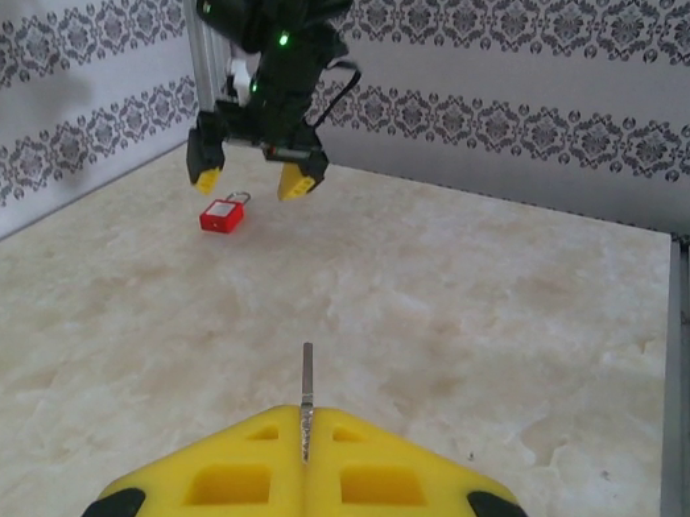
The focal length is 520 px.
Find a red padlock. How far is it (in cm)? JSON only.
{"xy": [220, 219], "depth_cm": 62.6}
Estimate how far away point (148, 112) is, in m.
0.81
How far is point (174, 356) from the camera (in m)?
0.46
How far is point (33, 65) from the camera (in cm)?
63.5
